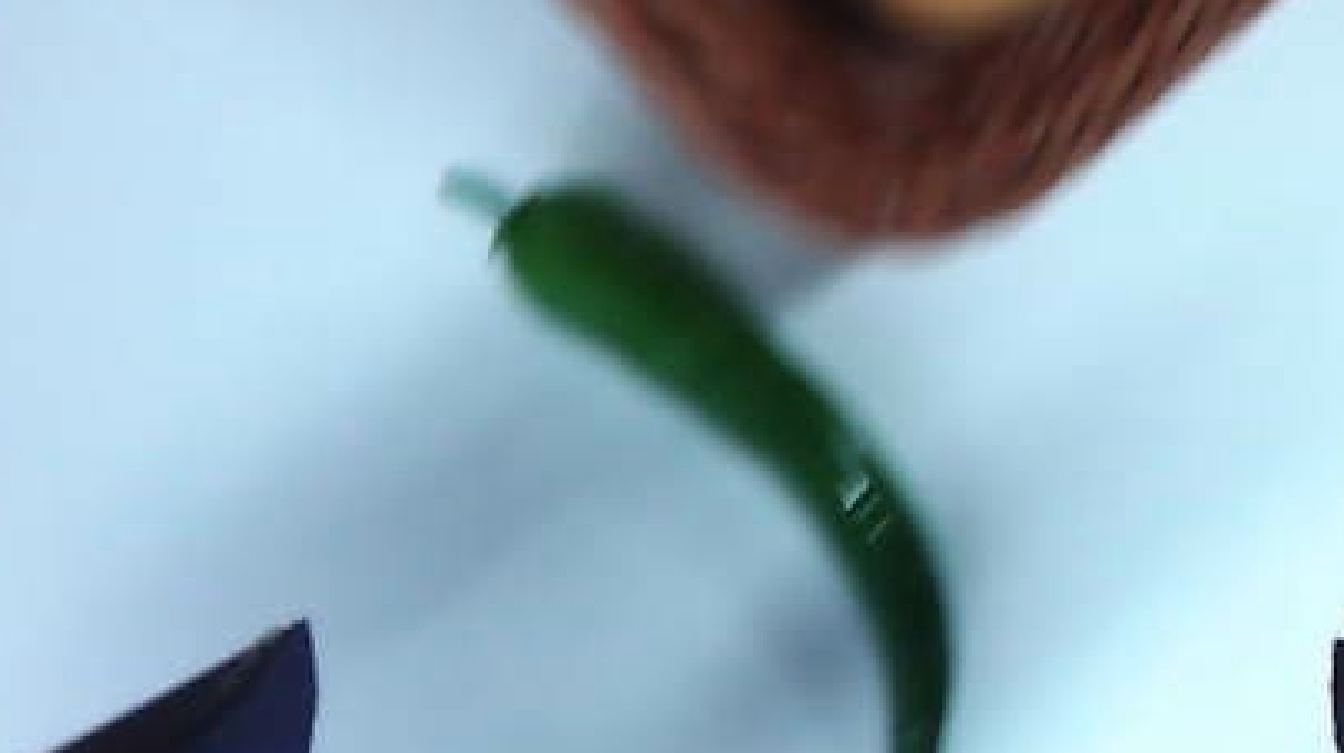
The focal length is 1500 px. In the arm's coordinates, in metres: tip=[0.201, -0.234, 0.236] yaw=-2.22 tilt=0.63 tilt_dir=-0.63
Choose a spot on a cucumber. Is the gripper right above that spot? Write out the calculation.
Cucumber: pixel (741, 432)
Spot straight below the gripper: (849, 741)
Error right in the picture ≈ -0.021 m
Error up in the picture ≈ 0.063 m
Picture right, in the arm's axes = (cos(yaw), sin(yaw)) = (cos(-2.22), sin(-2.22)) = (-0.605, -0.797)
Picture up, in the arm's axes = (-sin(yaw), cos(yaw)) = (0.797, -0.605)
Move = error right × picture right + error up × picture up = -0.021 × (-0.605, -0.797) + 0.063 × (0.797, -0.605) = (0.063, -0.021) m
Target = tip + move = (0.201, -0.234) + (0.063, -0.021) = (0.264, -0.255) m
Distance to move = √(0.063² + (-0.021)²) = 0.066 m
Lined up (within 0.02 m)? 0.066 ≥ 0.02, so no
